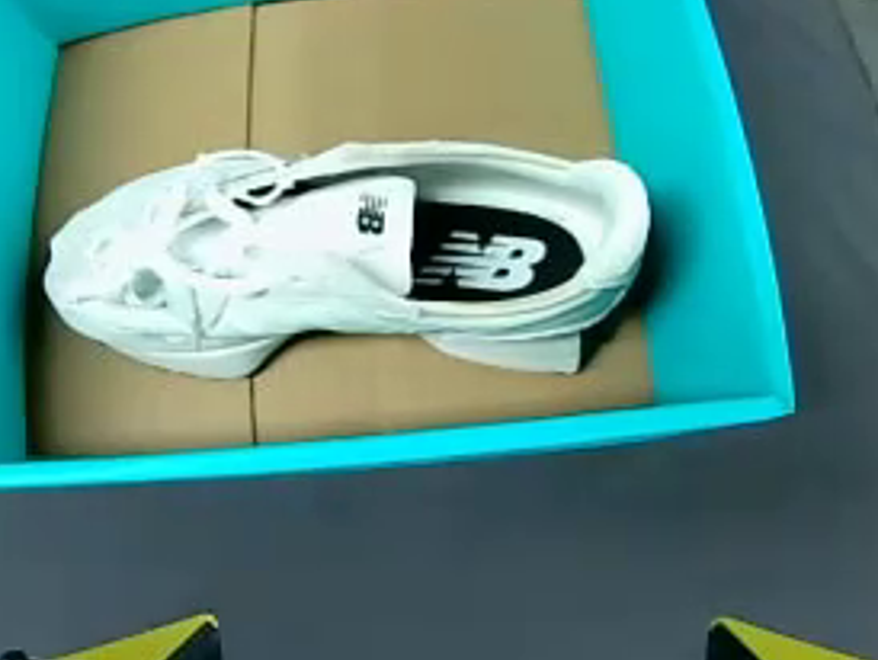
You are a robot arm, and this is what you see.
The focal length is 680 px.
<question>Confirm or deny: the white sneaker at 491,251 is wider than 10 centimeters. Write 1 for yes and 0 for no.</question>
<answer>0</answer>
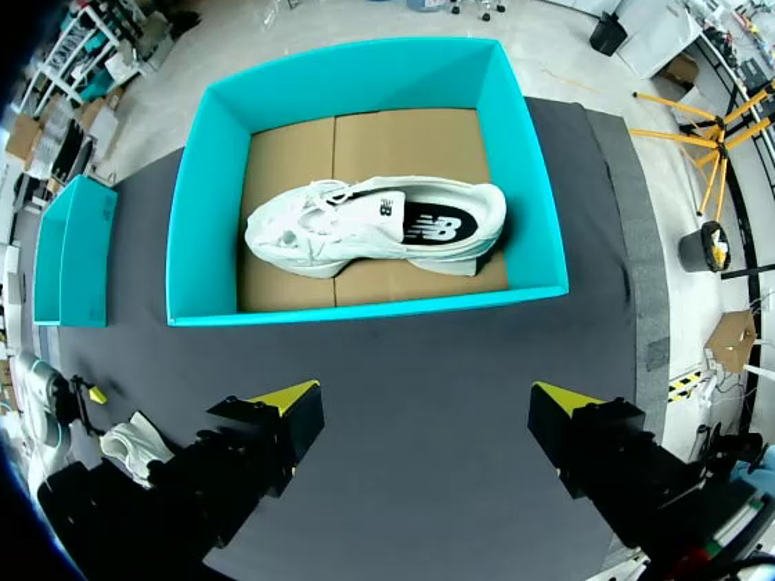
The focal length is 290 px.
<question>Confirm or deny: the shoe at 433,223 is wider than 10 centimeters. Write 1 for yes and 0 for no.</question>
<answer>0</answer>
